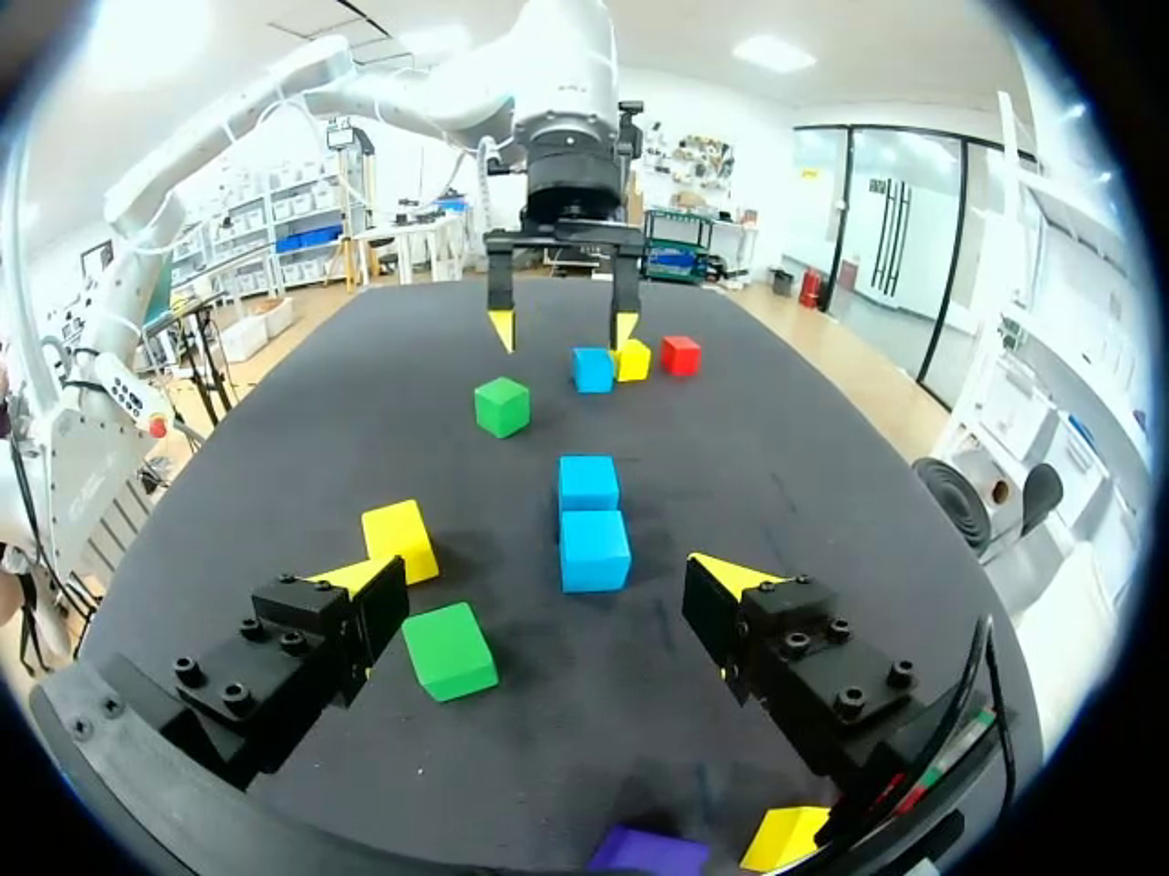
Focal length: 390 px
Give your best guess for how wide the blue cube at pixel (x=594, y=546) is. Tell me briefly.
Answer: To grasp the blue cube at pixel (x=594, y=546), the gripper must open about 1.2 in.
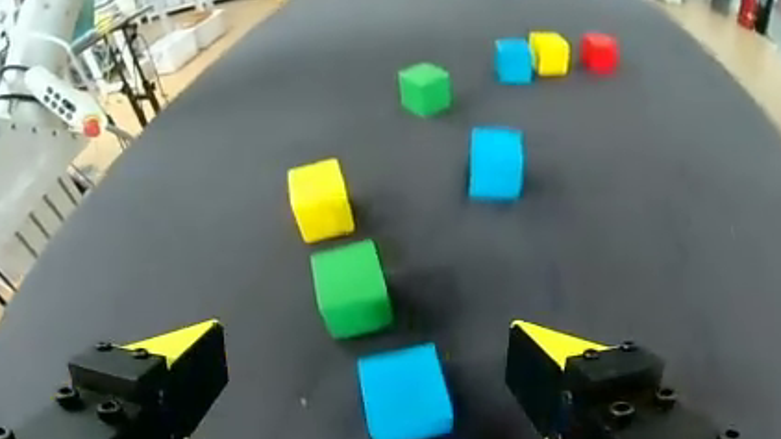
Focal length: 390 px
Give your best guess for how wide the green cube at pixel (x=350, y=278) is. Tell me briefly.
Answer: To grasp the green cube at pixel (x=350, y=278), the gripper must open about 1.1 in.
